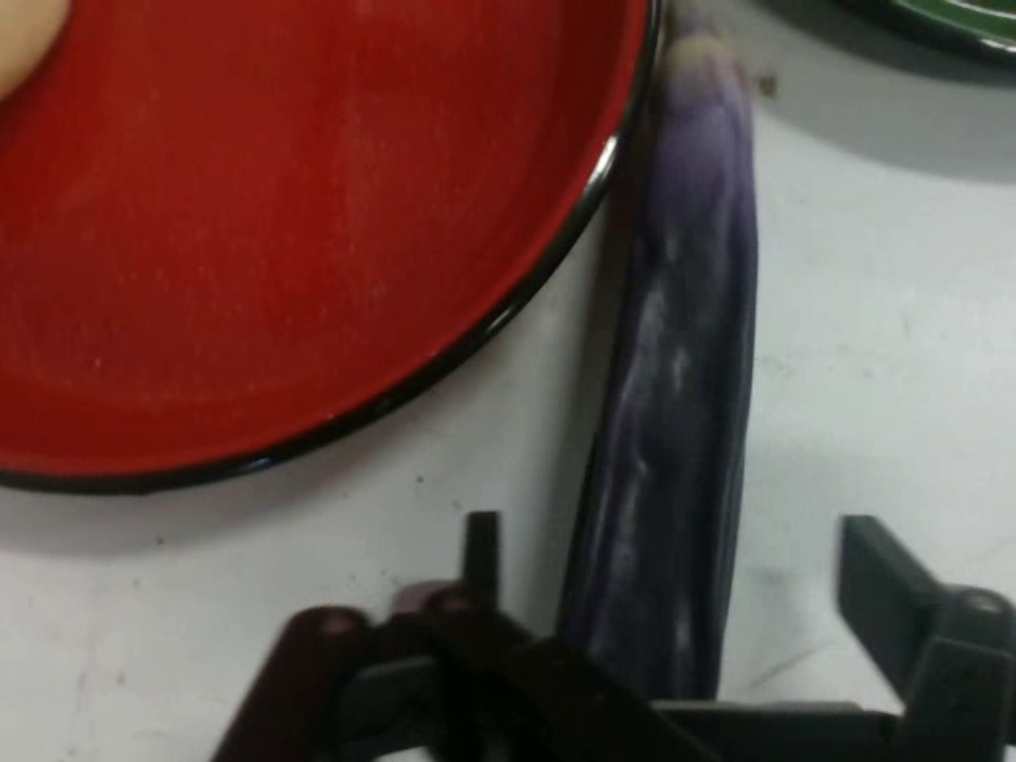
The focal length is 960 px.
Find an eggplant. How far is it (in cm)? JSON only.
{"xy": [677, 461], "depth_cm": 20.5}
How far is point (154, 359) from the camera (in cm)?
24.1
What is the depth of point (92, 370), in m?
0.241
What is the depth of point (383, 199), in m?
0.248
